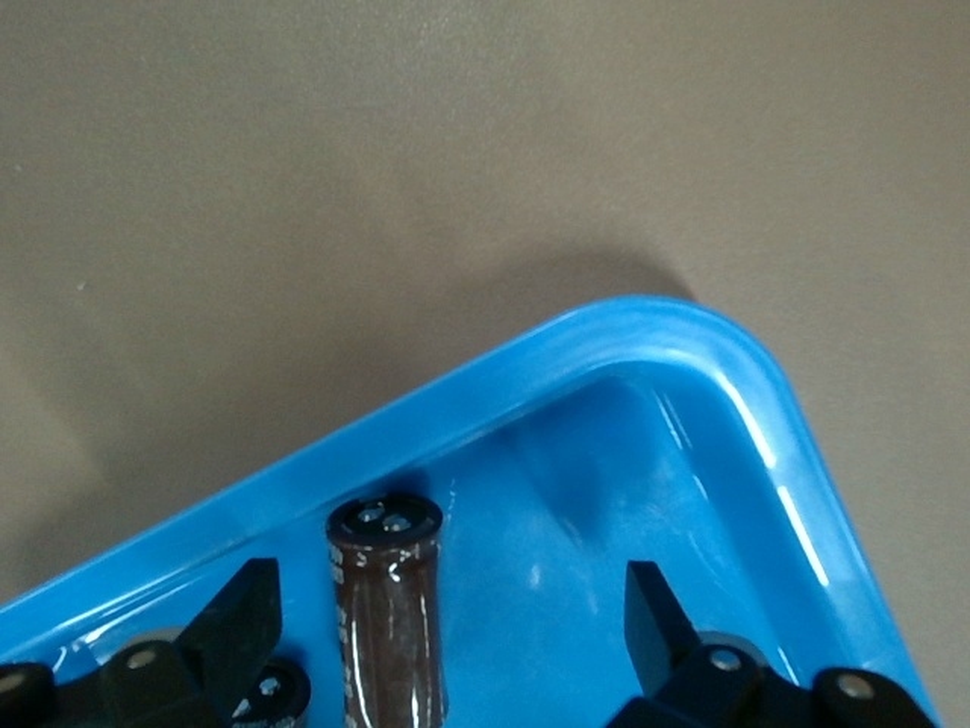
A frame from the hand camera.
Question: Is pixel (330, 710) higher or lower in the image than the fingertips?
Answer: lower

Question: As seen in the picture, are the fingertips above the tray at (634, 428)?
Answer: no

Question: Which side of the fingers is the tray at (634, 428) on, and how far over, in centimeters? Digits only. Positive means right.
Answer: +4.9

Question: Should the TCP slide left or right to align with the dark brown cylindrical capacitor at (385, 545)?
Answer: left

